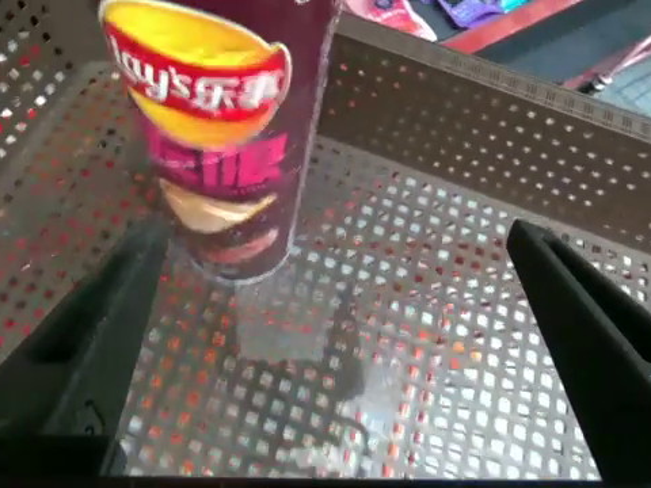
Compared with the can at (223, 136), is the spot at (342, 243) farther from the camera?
yes
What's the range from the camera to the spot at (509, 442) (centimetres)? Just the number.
25.4
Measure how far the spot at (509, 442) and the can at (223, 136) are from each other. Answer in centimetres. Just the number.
22.9
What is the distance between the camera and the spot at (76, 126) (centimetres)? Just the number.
28.2
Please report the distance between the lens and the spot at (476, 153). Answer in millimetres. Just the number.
280
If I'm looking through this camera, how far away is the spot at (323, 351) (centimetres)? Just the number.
25.9
